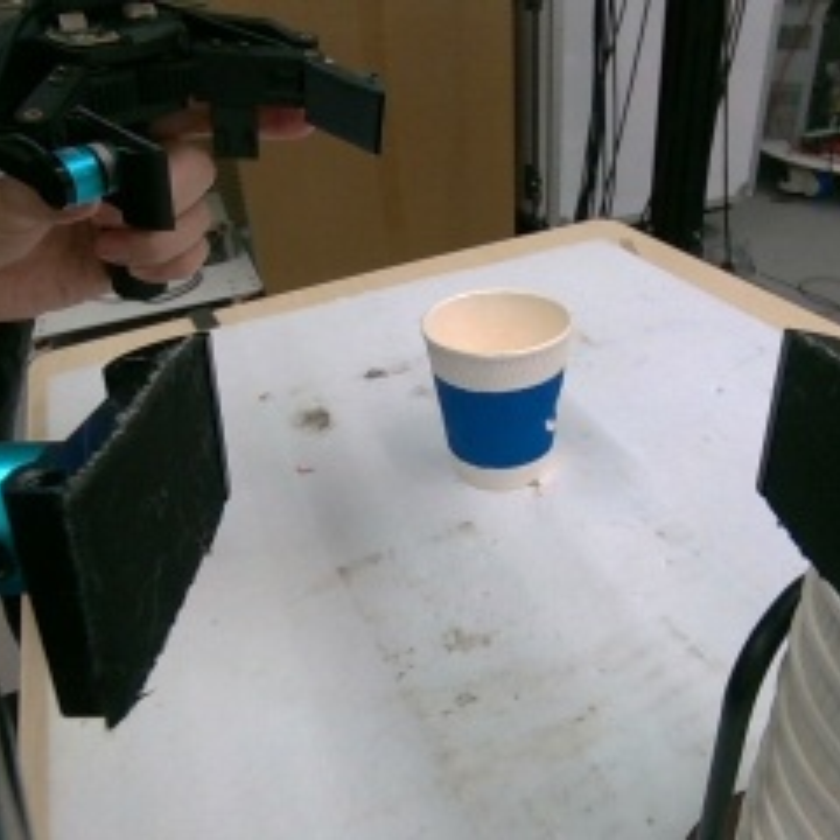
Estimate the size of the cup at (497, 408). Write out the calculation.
Physical size ≈ 10.9 cm
Opposite edges: (497, 292), (497, 488)
Apparent size = 488 − 292 = 196 px
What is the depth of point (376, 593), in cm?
36.7
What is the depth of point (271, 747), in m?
0.30
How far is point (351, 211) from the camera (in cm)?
200.9
